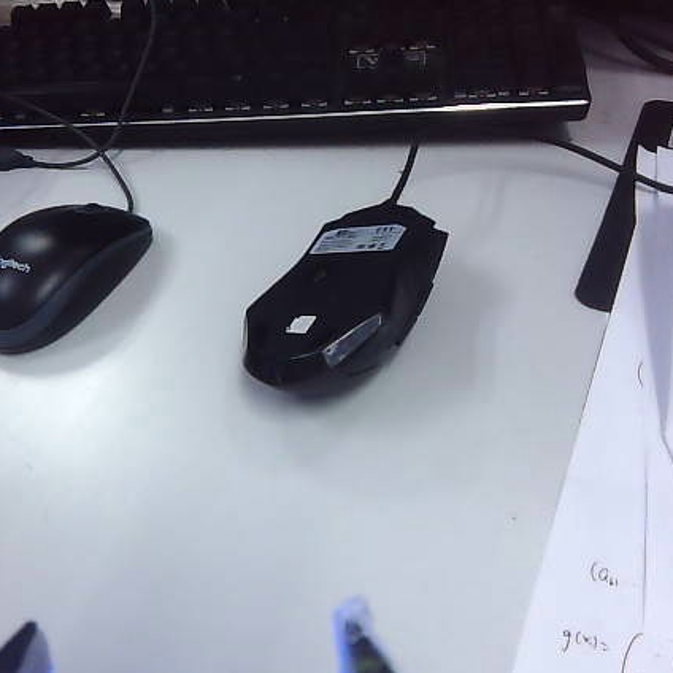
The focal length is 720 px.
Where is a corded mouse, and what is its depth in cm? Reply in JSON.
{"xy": [54, 264], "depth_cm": 34.2}
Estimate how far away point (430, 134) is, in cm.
44.9
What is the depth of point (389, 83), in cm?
43.7
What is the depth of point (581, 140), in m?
0.439
